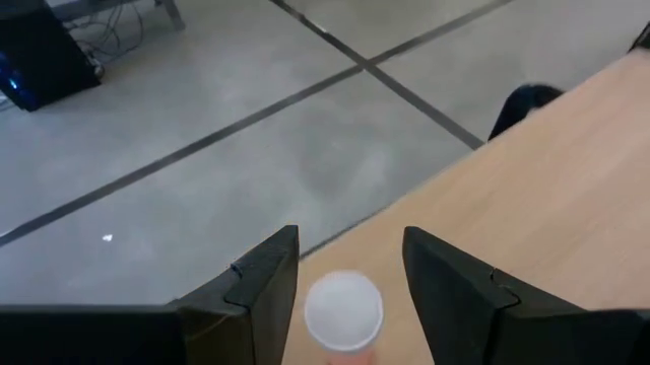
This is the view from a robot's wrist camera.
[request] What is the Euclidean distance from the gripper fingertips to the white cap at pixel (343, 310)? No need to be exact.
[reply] 2 cm.
